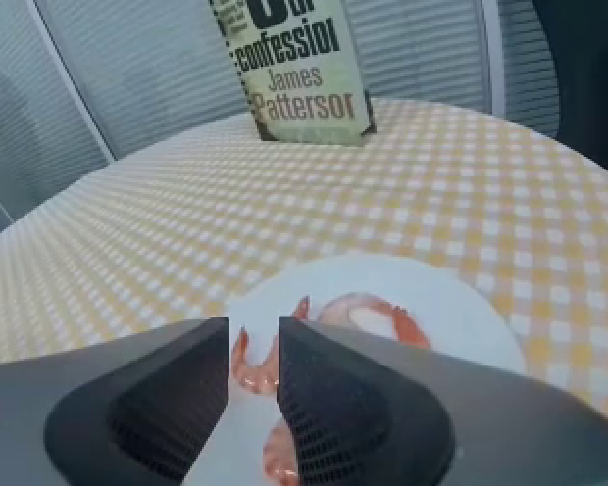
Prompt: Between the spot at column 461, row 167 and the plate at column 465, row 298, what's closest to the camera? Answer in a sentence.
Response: Of the spot at column 461, row 167 and the plate at column 465, row 298, the lower depth value goes to the plate at column 465, row 298.

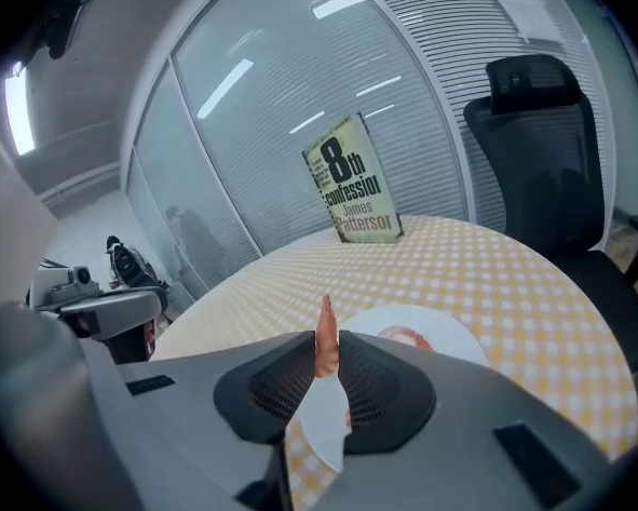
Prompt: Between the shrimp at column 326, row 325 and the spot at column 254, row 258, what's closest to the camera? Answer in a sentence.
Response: Of the shrimp at column 326, row 325 and the spot at column 254, row 258, the lower depth value goes to the shrimp at column 326, row 325.

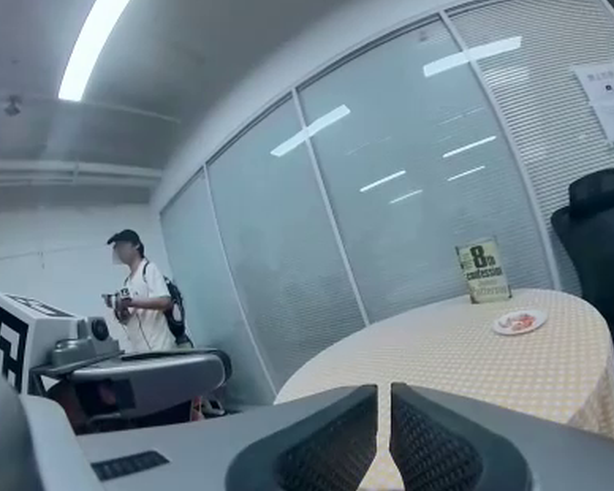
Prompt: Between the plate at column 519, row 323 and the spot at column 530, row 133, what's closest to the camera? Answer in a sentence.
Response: Of the plate at column 519, row 323 and the spot at column 530, row 133, the lower depth value goes to the plate at column 519, row 323.

